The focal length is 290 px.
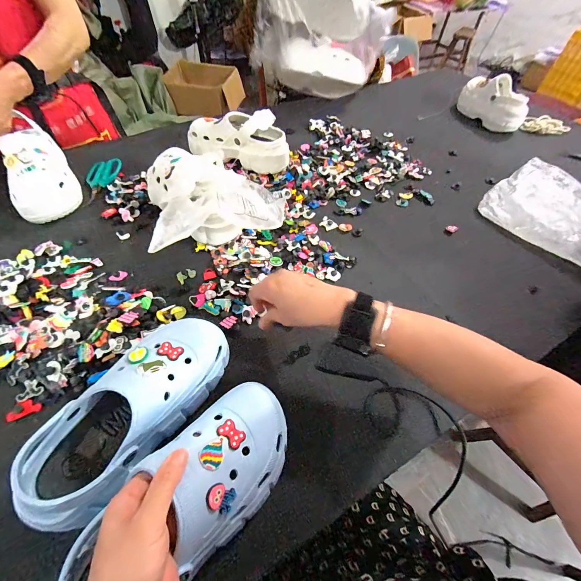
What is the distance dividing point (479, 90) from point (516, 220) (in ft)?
1.849

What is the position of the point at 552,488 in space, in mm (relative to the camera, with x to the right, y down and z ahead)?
(224, 169, 248)

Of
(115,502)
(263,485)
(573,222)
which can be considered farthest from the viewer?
(573,222)

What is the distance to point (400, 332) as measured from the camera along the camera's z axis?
0.318 m

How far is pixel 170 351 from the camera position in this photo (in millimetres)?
342

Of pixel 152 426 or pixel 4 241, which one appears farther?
pixel 4 241

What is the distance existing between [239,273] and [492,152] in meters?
0.855

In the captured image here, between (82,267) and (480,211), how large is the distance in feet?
2.704

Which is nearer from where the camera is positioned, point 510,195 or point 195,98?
point 510,195

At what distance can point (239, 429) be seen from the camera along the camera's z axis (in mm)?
304

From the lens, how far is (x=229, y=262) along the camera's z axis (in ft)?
1.764

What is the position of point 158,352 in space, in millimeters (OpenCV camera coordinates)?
(-153, 73, 338)

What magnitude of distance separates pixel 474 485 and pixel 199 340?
1.129 m

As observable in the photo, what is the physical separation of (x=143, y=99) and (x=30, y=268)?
1.976 meters

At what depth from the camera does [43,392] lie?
392 mm

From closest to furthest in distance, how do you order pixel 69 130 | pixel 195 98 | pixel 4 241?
1. pixel 4 241
2. pixel 69 130
3. pixel 195 98

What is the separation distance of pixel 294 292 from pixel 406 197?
0.475 meters

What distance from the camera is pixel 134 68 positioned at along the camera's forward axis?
185.9cm

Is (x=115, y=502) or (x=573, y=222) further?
(x=573, y=222)

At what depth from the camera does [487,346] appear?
310mm

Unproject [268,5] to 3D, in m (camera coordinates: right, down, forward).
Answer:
(-0.057, -0.746, 0.760)

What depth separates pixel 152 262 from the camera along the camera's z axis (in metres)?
0.549

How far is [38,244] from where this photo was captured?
1.782ft
